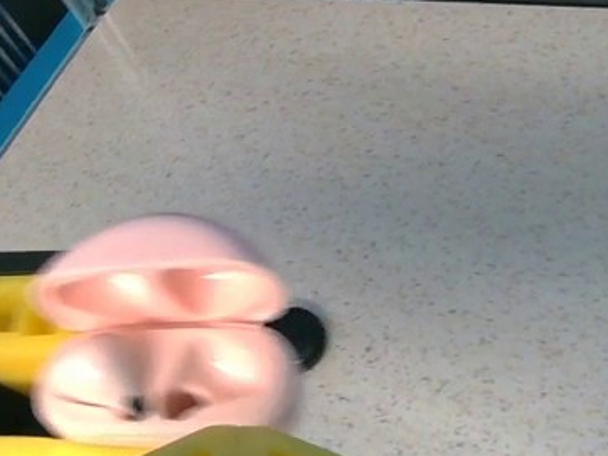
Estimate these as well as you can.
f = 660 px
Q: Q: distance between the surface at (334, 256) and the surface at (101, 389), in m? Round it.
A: I get 0.41m.
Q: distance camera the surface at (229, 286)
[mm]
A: Depth: 120mm.
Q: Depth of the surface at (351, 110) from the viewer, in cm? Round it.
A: It's 59cm away.
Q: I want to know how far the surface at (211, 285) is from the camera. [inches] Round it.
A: 5in, roughly.
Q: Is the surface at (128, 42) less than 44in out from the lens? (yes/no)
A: yes
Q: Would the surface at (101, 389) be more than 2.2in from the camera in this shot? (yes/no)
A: yes
